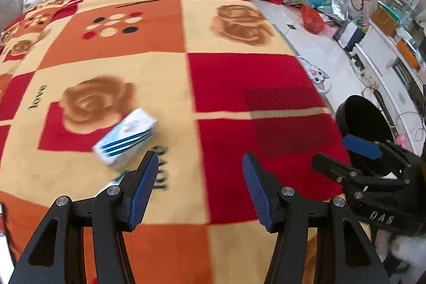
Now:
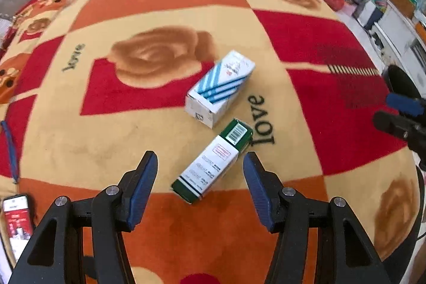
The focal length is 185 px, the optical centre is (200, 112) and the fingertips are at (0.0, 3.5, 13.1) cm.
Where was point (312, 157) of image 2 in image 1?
[200, 206]
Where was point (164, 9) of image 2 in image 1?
[109, 56]
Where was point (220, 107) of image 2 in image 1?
[116, 158]
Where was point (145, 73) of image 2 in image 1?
[81, 121]
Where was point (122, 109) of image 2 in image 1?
[62, 149]
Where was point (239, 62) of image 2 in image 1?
[138, 120]
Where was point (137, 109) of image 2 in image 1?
[71, 151]
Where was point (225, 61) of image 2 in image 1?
[128, 120]
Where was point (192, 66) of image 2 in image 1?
[113, 118]
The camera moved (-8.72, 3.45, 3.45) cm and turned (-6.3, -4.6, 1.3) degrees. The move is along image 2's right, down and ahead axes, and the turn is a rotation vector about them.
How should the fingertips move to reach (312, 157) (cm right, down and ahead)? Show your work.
Match in image 1: (200, 206)
Lens distortion: too large to triangulate
Depth ≈ 14.8 cm
Right of the camera ≈ 10.7 cm
Down from the camera ≈ 4.3 cm
Offset = (right, down, depth) − fingertips = (10.7, 4.3, 14.8) − (0.0, 3.5, 13.1) = (10.7, 0.8, 1.7) cm
Would closing now pinch that exact spot? no
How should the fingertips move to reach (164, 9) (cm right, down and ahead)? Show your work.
Match in image 1: (109, 56)
Lens distortion: too large to triangulate
Depth ≈ 25.8 cm
Right of the camera ≈ -5.7 cm
Down from the camera ≈ -16.3 cm
Offset = (right, down, depth) − fingertips = (-5.7, -16.3, 25.8) − (0.0, 3.5, 13.1) = (-5.7, -19.8, 12.7) cm
Would closing now pinch that exact spot? no
